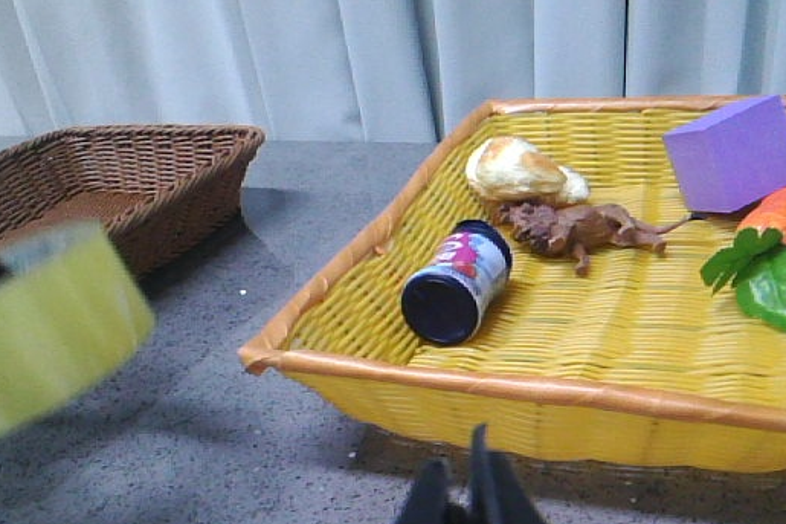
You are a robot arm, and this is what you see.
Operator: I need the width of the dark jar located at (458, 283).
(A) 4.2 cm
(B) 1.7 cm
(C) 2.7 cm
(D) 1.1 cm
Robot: A
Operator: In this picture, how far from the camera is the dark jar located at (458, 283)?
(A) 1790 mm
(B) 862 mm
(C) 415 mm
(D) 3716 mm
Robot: C
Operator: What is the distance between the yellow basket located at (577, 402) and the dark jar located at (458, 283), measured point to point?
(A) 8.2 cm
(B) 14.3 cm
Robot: B
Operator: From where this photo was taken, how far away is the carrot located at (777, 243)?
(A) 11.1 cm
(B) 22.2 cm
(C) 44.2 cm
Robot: C
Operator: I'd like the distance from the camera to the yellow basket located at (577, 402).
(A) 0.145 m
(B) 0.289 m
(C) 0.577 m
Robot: B
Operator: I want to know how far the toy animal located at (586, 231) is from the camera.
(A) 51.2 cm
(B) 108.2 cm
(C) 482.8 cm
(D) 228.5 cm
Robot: A
